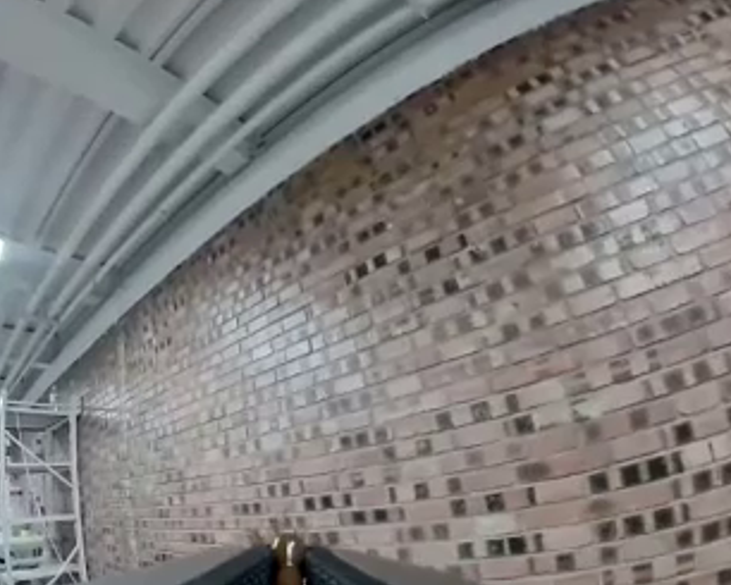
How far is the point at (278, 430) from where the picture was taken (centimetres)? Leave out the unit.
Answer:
121.8
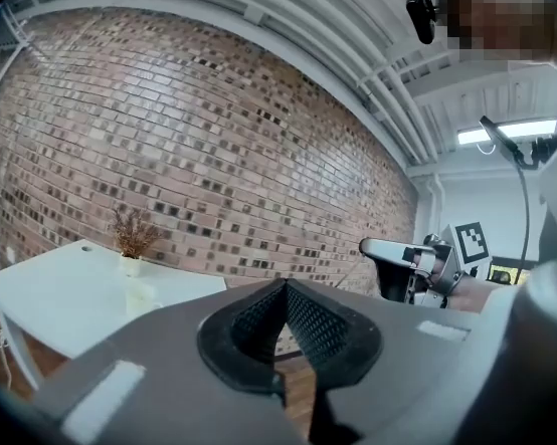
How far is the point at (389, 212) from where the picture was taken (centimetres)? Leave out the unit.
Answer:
163.2
